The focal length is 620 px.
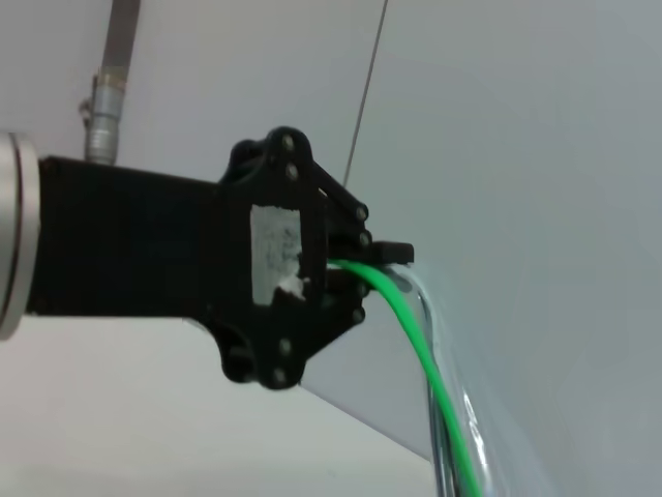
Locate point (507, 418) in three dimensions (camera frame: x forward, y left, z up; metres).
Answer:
(0.444, -0.119, -0.119)

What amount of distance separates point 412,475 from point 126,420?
0.708 feet

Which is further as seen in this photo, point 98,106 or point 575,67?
point 98,106

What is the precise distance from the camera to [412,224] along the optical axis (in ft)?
1.673

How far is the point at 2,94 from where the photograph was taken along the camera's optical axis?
27.25 inches

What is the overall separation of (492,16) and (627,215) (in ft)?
0.600

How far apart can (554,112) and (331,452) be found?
0.298 meters

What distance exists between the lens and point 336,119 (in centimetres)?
56.0

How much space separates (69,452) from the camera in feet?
1.327

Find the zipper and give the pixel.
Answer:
(434, 374)

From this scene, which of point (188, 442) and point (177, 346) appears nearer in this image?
point (188, 442)

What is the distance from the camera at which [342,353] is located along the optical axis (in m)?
0.557

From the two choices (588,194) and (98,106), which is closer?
(588,194)

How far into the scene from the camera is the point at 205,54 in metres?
0.657

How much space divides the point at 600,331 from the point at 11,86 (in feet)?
2.115

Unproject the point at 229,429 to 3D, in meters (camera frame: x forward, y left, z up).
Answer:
(0.480, 0.083, -0.137)

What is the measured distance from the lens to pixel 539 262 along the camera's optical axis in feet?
1.428

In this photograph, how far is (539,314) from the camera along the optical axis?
0.433 m
